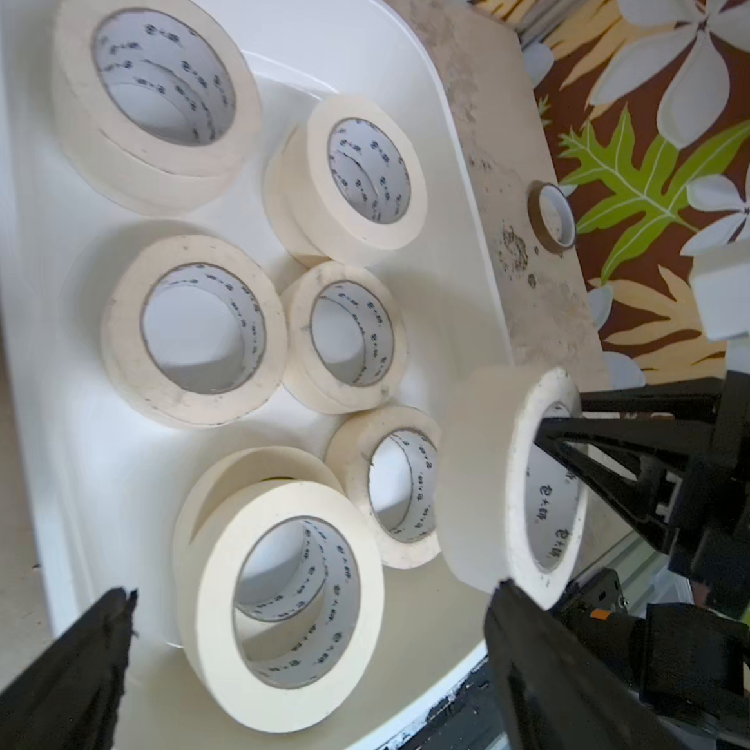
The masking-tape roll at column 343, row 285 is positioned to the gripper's right.
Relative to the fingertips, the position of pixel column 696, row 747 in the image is lower.
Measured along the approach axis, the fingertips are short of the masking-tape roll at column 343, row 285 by 272 millimeters.
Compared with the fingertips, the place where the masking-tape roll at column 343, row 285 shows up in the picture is higher.
